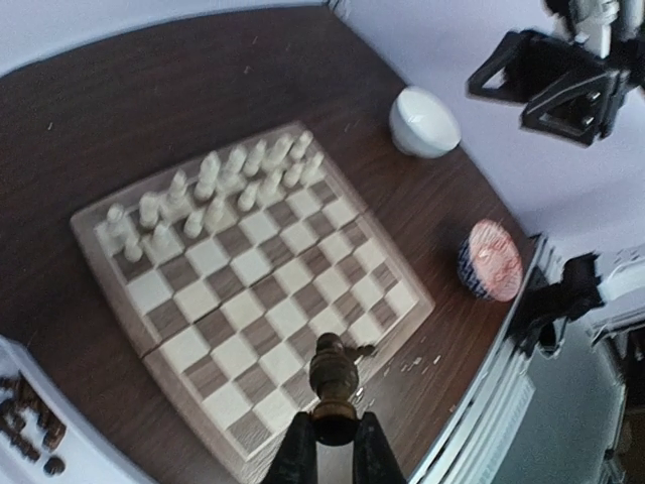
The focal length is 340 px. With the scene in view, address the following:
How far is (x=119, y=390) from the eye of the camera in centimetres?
23.7

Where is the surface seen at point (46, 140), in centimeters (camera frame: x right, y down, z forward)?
(-31.6, -12.3, 27.2)

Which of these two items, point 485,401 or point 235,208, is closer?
point 235,208

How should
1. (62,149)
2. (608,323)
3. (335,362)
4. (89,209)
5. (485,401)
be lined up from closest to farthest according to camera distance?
(335,362)
(89,209)
(62,149)
(485,401)
(608,323)

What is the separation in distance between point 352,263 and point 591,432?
66.9 centimetres

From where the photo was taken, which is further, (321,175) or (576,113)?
(321,175)

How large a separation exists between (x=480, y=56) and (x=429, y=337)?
1.777ft

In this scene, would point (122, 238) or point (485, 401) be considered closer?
point (122, 238)

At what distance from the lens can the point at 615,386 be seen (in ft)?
2.045

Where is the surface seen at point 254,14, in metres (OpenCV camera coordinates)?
(-0.139, -0.429, 0.502)

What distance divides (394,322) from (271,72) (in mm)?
393

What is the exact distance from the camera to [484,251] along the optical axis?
1.566 ft

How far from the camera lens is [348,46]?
1.914 ft

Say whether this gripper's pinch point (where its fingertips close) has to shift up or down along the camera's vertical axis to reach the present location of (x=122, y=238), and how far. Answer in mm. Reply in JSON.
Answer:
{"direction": "up", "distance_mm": 65}

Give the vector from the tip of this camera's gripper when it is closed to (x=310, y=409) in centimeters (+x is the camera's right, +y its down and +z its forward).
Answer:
(-2.0, 9.0, 19.1)

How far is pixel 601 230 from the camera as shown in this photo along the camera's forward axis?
0.555 meters

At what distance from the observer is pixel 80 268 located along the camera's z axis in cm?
25.5

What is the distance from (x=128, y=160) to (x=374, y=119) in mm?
373

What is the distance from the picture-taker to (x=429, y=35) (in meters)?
0.594

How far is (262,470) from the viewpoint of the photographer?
0.800 feet

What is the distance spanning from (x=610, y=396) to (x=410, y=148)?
0.776 m

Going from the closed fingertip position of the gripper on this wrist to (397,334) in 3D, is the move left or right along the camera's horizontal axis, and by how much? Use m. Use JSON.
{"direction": "right", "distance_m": 0.071}

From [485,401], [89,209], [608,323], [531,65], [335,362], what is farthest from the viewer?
[608,323]

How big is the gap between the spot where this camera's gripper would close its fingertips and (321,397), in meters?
0.011

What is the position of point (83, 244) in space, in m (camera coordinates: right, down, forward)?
(-0.217, -0.006, 0.243)

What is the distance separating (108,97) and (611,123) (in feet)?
1.700

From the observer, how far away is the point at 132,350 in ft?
0.838
